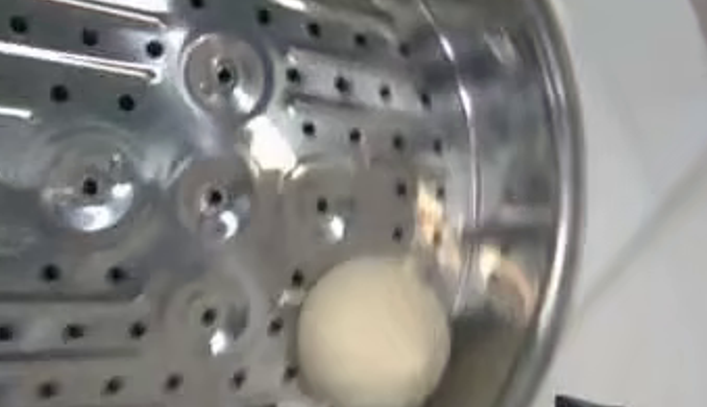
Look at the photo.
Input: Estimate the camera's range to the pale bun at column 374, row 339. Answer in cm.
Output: 29.6
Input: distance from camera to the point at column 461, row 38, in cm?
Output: 34.2
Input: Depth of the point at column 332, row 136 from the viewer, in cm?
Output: 32.9
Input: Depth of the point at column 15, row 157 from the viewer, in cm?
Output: 26.2
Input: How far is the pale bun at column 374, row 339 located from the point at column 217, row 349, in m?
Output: 0.069
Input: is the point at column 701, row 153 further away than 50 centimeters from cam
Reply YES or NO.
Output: YES
